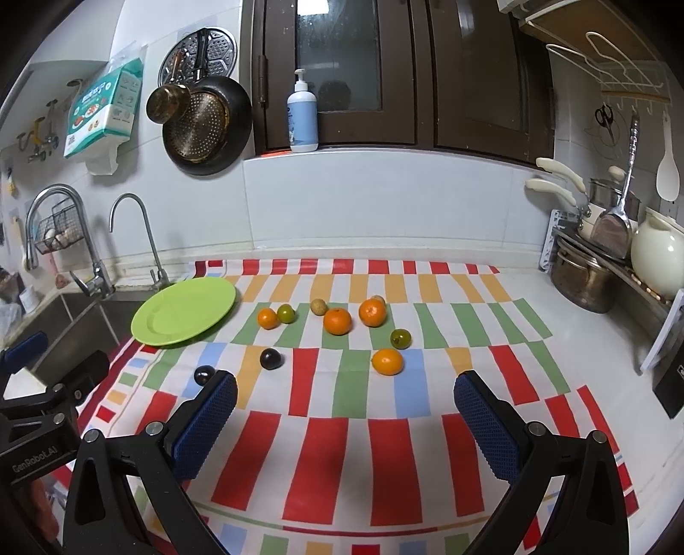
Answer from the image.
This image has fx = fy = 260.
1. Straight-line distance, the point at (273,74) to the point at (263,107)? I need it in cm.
8.7 cm
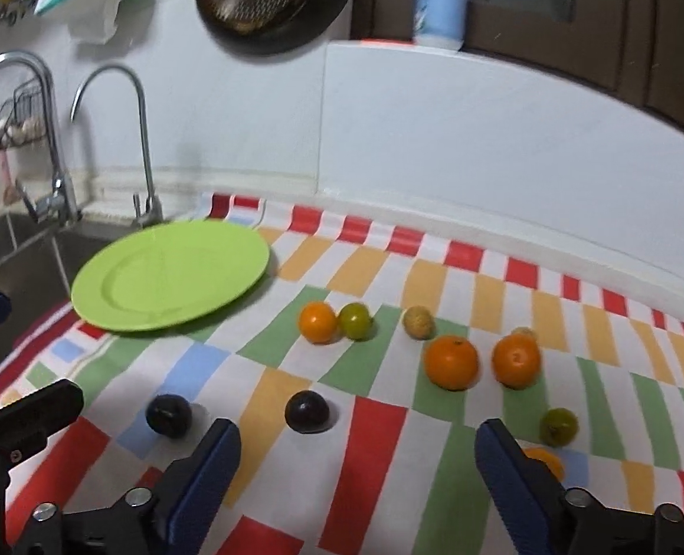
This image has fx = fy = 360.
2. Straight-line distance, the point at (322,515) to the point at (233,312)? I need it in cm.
19.8 cm
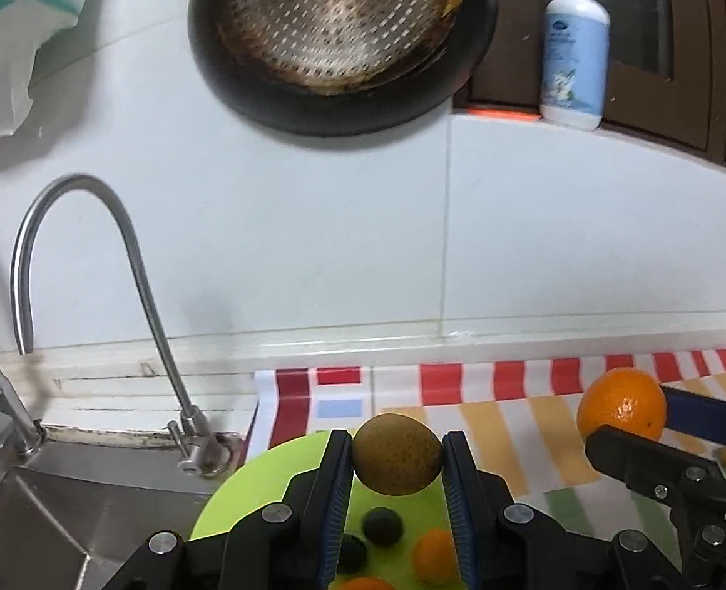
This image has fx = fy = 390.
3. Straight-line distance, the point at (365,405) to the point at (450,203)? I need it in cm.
19.4 cm
